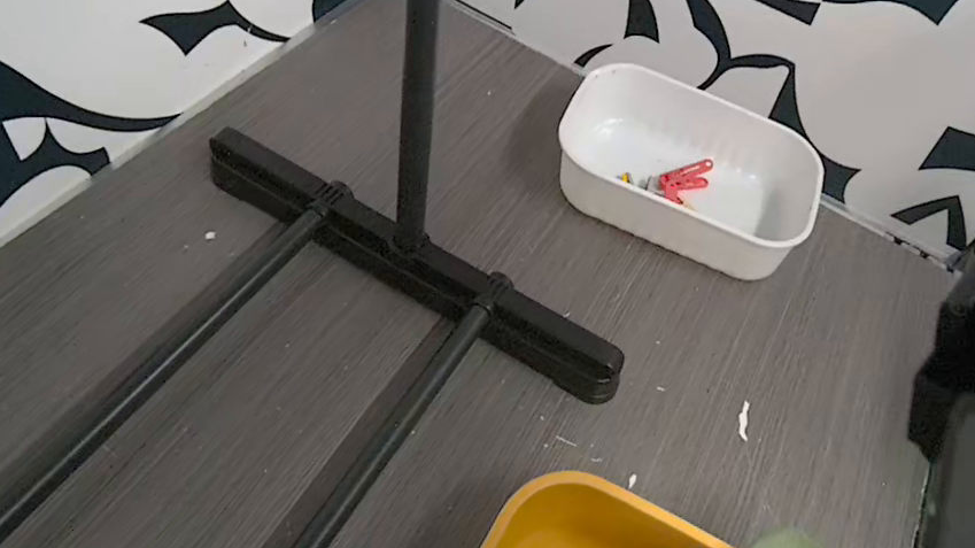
Judging from the image, the white plastic tub is about 26 centimeters long.
The white plastic tub sits 81 centimeters from the camera.
